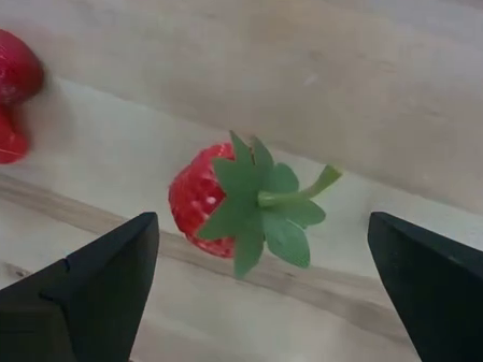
How far does the strawberry seen at x=222, y=205 sit from the gripper fingertips?
a. 23 centimetres
b. 12 centimetres
c. 6 centimetres
d. 3 centimetres
d
